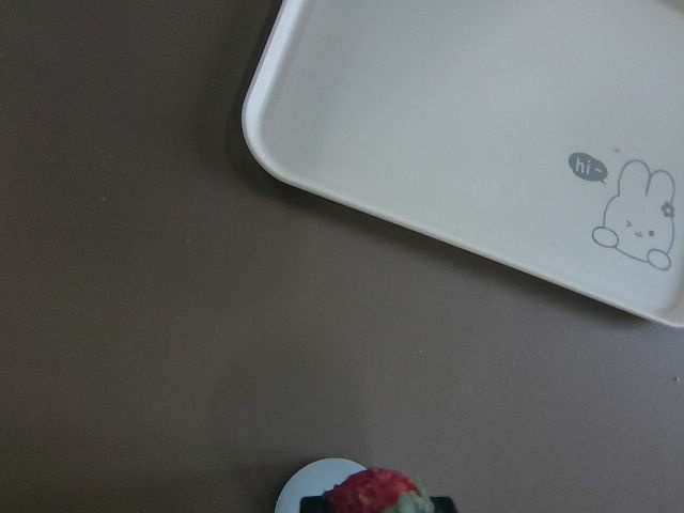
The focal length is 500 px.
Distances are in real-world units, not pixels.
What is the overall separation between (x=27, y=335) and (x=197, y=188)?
0.344 ft

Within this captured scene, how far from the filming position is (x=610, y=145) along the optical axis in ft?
1.02

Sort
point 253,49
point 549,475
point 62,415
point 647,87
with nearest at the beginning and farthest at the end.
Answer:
point 62,415 → point 253,49 → point 549,475 → point 647,87

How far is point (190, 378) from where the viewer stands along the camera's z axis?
247 mm

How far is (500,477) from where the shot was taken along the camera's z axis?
0.28m

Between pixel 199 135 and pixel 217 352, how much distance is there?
0.366ft

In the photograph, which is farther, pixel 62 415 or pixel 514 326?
pixel 514 326

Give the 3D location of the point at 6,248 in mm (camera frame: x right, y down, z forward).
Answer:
(-158, -5, 233)

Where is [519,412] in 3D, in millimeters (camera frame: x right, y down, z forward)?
(102, 88, 286)

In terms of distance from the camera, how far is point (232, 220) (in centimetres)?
25.7

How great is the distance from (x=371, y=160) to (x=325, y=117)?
34 millimetres

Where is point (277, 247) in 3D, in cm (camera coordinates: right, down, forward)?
(-3.4, -0.6, 26.1)

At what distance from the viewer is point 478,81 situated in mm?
293

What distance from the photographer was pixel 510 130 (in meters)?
0.30

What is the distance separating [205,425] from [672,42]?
374 mm

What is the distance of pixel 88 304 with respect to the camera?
0.784 ft

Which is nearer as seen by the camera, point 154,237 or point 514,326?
point 154,237

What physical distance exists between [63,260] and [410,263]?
6.94 inches

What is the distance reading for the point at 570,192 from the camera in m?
0.30

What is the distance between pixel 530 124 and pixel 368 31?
0.11 meters

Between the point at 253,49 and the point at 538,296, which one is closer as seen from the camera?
the point at 253,49

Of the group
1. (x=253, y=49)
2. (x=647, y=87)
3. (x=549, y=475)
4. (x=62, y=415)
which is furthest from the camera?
(x=647, y=87)

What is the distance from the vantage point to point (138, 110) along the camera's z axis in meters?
0.25
